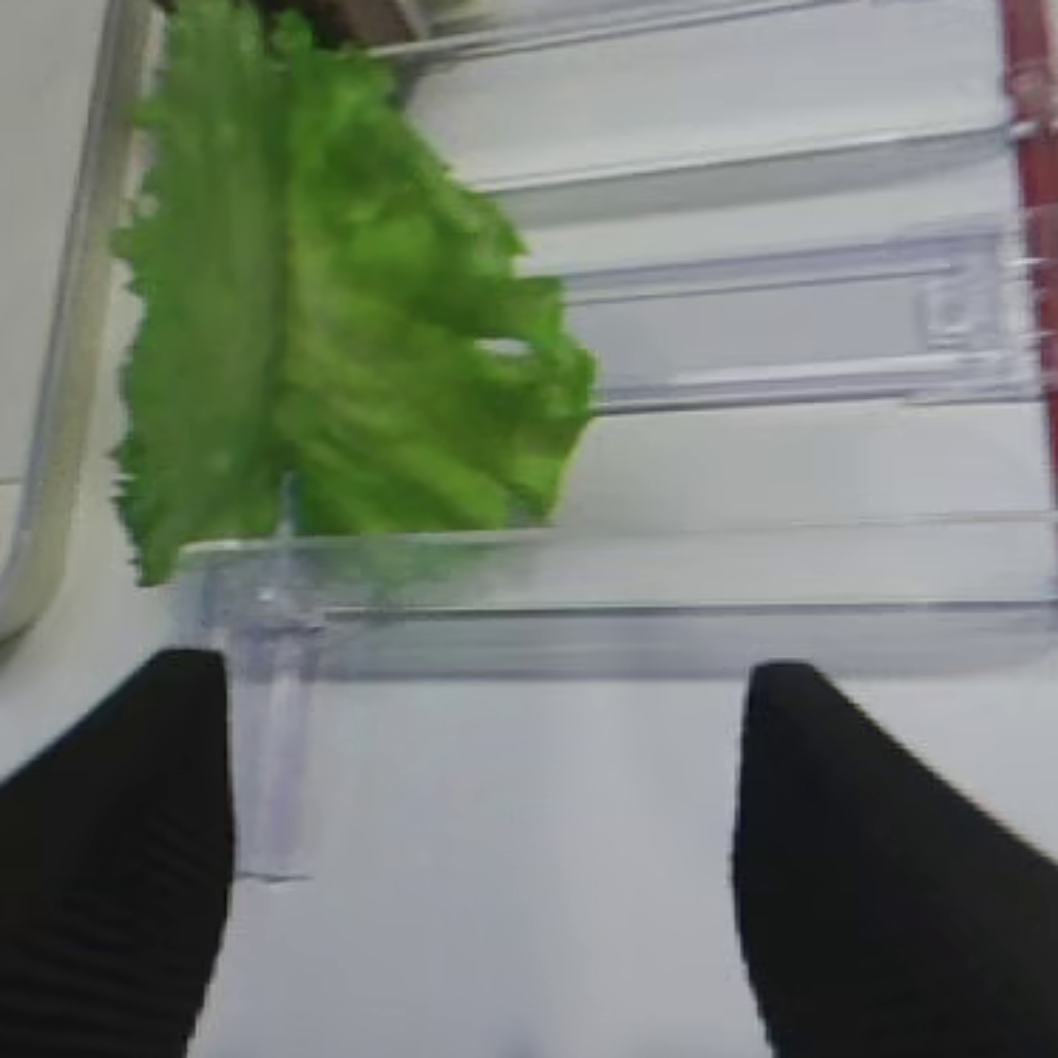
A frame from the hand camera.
Q1. Looking at the lettuce at 347,364, how wide is it?
(A) 5.5 in
(B) 2.7 in
(C) 0.6 in
(D) 1.3 in
A1. B

